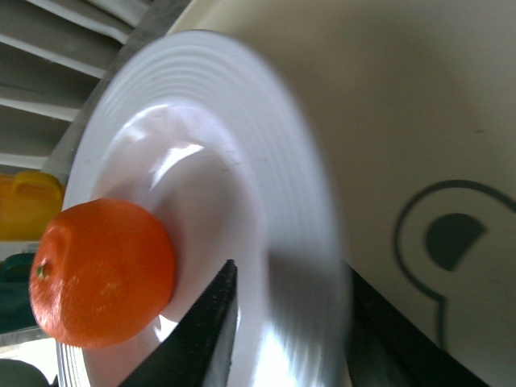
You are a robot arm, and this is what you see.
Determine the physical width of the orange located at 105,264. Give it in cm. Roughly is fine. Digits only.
7
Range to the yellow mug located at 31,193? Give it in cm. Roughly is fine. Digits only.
32
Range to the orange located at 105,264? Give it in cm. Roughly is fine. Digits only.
14
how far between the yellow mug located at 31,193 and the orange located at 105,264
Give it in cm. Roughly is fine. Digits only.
24
